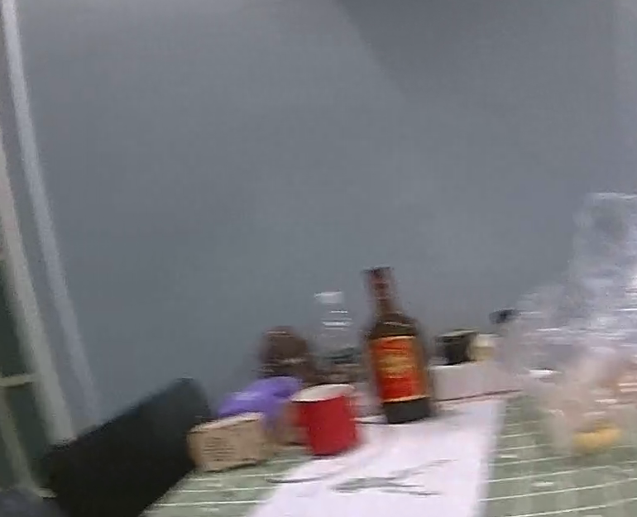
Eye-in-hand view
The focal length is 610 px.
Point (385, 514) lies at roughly 25.2in from the camera.
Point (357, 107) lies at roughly 43.9in from the camera.
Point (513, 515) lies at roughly 22.1in from the camera.
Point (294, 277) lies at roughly 46.4in from the camera.
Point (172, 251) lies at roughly 49.6in from the camera.
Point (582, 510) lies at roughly 20.9in from the camera.
